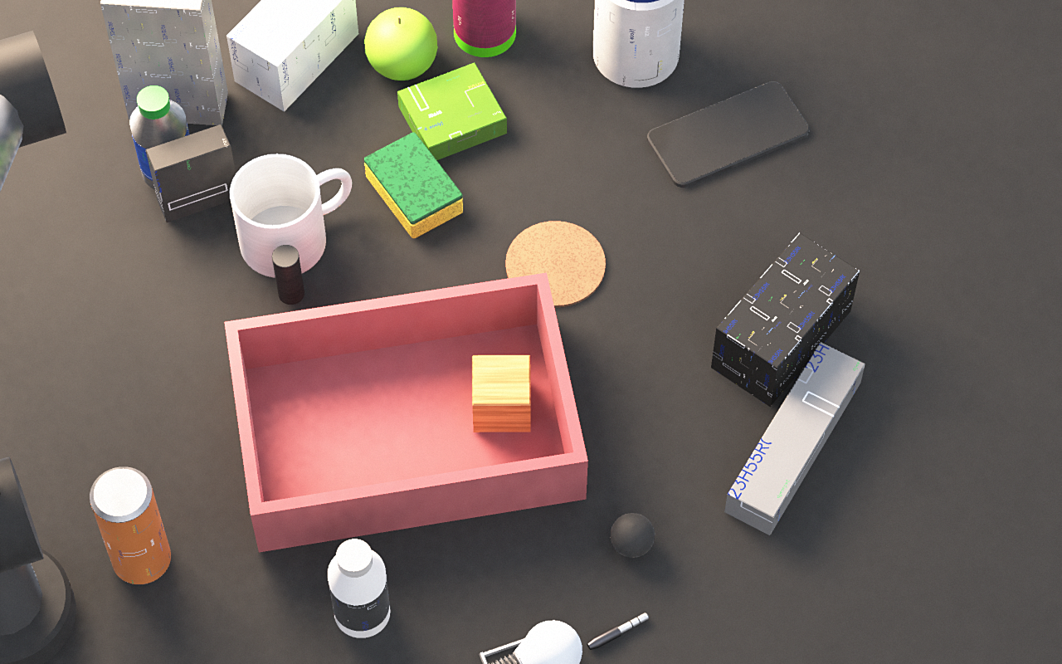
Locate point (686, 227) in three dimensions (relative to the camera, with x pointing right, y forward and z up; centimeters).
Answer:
(15.2, 231.0, 10.2)

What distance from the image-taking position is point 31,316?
88.85 inches

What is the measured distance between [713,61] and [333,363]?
517 millimetres

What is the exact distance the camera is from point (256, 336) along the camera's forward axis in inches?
85.75

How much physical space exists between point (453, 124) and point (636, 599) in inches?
20.78

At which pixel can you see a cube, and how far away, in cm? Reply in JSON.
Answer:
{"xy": [501, 393], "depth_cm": 215.1}

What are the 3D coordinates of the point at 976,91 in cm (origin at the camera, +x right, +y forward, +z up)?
(45.1, 239.5, 24.3)

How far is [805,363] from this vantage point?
87.67 inches

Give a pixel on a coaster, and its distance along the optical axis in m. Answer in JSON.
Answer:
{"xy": [559, 259], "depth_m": 2.286}

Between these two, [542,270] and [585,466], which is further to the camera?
[542,270]

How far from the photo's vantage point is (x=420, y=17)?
2.366 metres

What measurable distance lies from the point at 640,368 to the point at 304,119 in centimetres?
43.7

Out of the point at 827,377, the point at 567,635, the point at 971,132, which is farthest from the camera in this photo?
the point at 971,132

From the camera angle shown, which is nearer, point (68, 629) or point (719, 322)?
point (68, 629)

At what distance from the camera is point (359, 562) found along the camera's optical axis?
1997 millimetres

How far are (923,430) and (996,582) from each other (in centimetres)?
16.3

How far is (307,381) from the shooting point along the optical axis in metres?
2.218

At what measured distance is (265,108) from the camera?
7.816ft

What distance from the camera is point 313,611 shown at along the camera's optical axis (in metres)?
2.102
